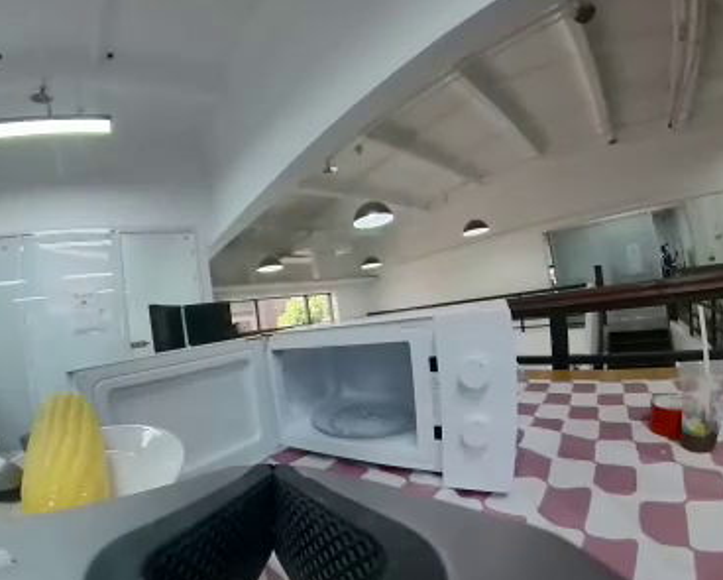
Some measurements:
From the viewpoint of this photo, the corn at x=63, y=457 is 0.099 m away.
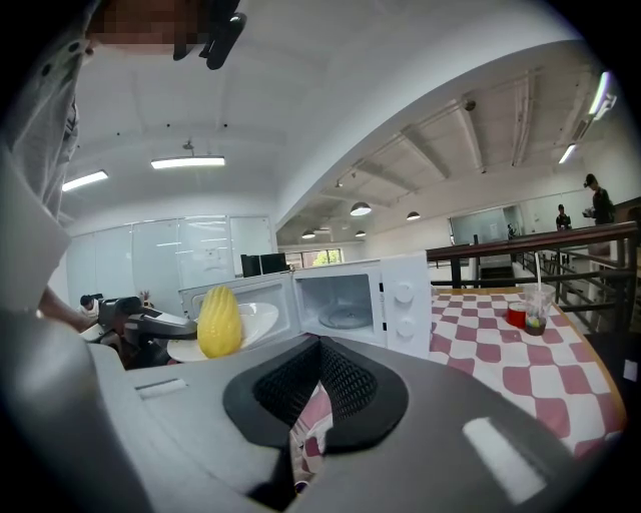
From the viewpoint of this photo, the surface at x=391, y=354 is 0.076 m away.
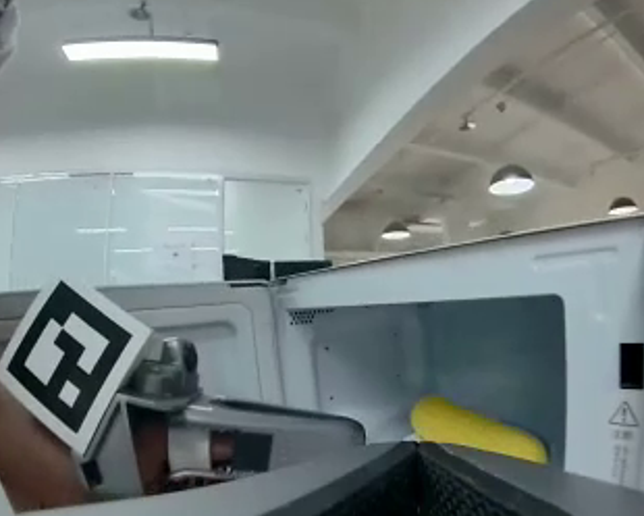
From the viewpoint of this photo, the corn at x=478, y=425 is 0.241 m away.
